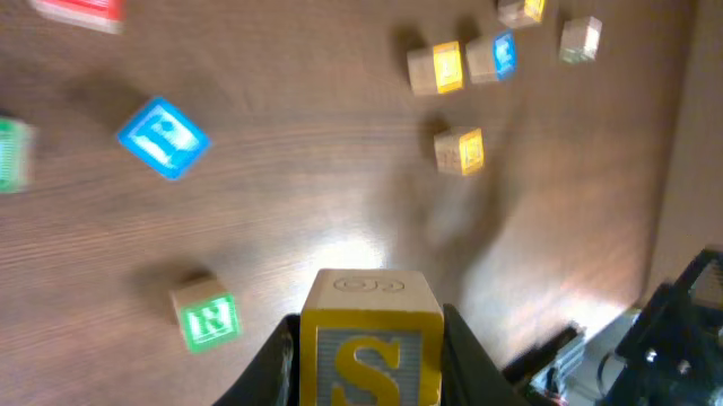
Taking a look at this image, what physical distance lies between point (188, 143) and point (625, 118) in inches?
26.14

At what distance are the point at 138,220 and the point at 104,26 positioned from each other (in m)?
0.105

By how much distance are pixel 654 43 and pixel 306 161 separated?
0.667m

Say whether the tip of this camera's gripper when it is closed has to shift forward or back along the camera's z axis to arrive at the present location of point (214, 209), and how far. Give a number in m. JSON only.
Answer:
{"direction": "forward", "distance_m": 0.143}

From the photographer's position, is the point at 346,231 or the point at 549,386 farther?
the point at 549,386

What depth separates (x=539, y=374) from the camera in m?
0.512

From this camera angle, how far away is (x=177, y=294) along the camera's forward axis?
231mm

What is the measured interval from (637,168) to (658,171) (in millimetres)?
116

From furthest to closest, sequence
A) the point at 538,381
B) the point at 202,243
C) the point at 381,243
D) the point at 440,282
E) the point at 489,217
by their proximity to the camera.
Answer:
the point at 538,381, the point at 489,217, the point at 440,282, the point at 381,243, the point at 202,243

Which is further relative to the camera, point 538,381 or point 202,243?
point 538,381

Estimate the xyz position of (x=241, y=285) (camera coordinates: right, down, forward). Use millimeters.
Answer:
(-86, 58, 259)

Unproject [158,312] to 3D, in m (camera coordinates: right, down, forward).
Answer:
(-0.129, 0.069, 0.230)

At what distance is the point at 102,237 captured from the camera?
0.206 metres

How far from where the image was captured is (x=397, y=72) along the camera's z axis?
0.305 m

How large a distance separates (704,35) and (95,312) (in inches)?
40.52

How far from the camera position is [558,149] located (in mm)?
481

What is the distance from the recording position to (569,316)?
601 mm

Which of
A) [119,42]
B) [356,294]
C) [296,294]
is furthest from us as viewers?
[296,294]

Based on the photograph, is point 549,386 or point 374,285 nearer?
point 374,285

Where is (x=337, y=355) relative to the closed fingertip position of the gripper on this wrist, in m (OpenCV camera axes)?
(-0.004, -0.002, -0.020)

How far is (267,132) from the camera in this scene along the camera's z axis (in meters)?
0.251

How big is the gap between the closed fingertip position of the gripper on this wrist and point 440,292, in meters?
0.313

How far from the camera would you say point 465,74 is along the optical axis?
35.5 centimetres

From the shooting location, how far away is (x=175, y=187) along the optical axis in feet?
0.733

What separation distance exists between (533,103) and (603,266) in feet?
1.299

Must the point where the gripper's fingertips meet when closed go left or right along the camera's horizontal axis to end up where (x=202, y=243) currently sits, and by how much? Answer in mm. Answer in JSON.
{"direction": "left", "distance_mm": 103}

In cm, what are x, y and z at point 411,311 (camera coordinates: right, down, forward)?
(1.0, 2.2, 7.6)
